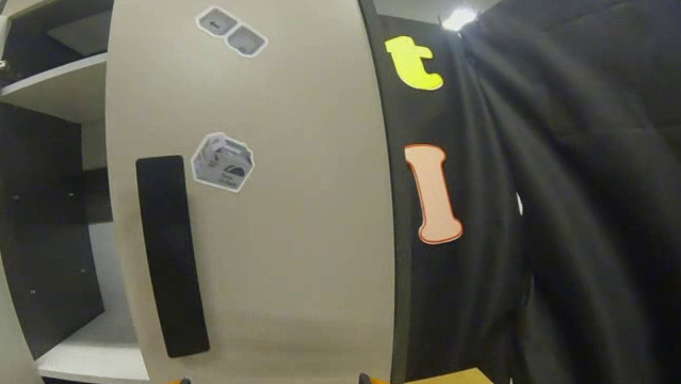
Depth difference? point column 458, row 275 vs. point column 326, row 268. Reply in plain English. by 25.7 inches
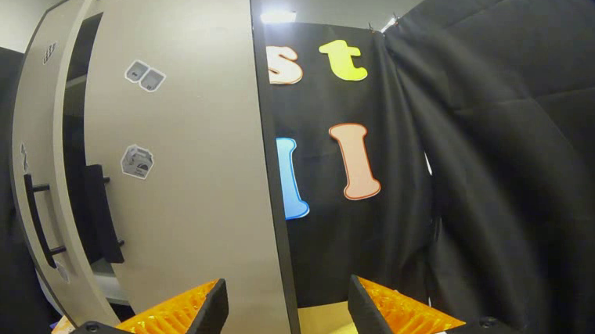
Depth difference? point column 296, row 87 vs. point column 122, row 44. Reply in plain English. by 26.7 inches
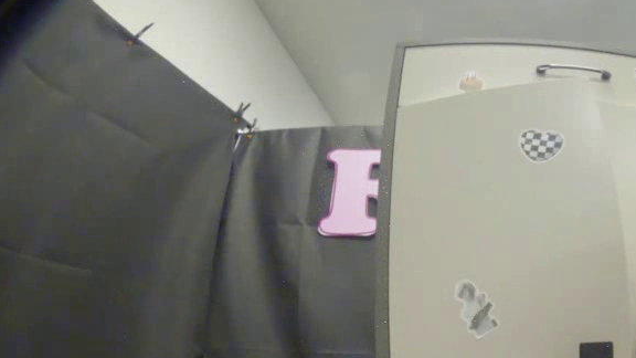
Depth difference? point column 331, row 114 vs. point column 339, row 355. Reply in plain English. by 97.6 inches
